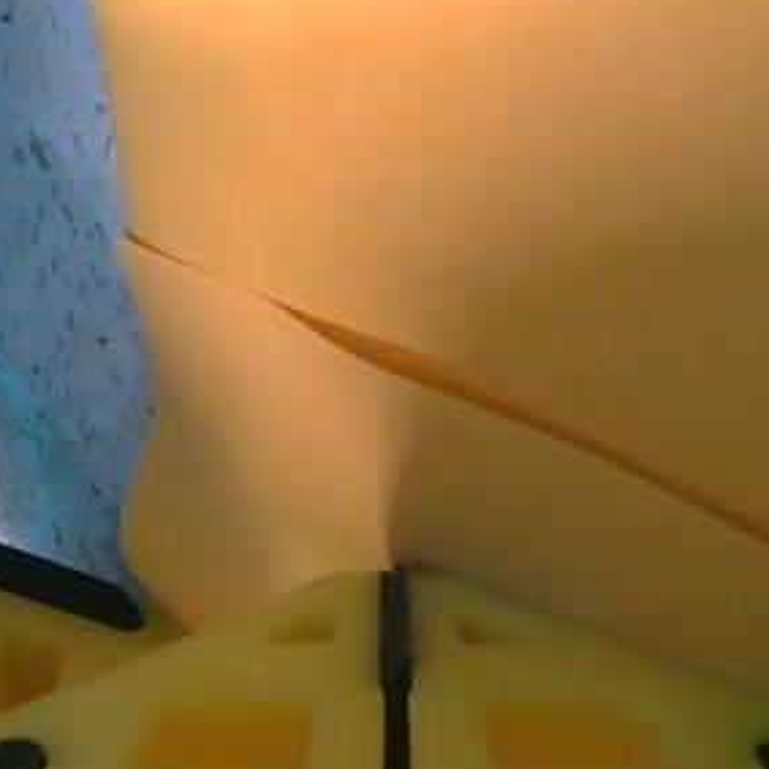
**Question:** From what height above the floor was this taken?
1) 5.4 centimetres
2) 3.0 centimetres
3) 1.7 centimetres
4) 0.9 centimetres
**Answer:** 1)

